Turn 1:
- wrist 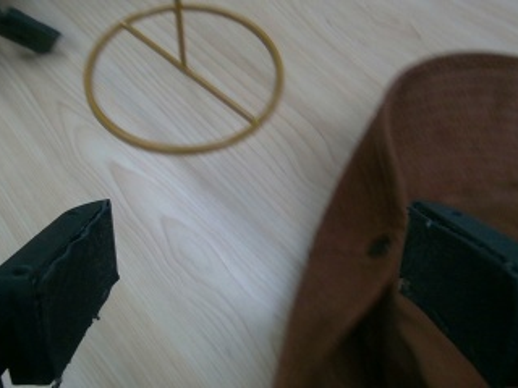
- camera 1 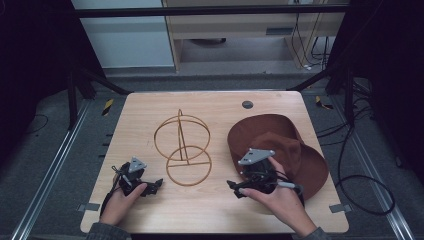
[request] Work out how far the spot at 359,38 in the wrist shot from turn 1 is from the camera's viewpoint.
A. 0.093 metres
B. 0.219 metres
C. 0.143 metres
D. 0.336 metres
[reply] D
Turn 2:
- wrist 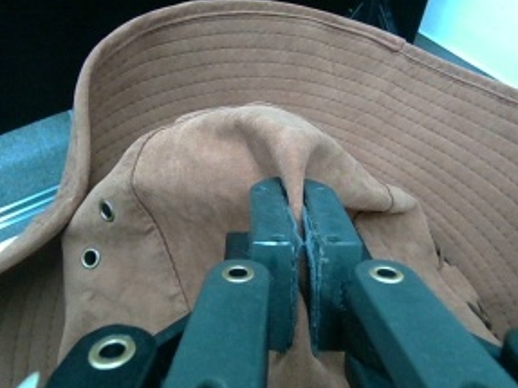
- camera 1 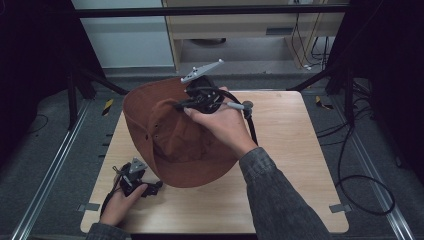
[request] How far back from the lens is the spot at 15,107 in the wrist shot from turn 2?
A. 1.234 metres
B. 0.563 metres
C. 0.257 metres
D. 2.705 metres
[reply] A
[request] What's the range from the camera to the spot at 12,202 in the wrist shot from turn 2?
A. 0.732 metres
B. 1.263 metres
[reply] B
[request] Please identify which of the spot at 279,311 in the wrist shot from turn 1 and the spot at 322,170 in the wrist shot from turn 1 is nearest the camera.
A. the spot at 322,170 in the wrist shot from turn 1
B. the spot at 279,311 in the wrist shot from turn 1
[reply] B
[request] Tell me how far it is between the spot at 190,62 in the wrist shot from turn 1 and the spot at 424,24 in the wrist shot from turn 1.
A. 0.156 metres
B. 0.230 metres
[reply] B
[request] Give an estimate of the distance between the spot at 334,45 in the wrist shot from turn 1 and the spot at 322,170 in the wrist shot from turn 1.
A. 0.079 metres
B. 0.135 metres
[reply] B
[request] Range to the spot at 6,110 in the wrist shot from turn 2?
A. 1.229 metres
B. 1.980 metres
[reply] A
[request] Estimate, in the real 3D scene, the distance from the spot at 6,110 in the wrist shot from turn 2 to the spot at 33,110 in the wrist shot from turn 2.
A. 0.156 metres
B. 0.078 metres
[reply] B
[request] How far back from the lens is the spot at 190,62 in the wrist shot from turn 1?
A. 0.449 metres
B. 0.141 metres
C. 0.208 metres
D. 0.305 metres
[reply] D
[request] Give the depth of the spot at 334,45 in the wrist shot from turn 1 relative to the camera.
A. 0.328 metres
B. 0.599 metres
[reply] A
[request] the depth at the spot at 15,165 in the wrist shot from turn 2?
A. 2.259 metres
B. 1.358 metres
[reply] B
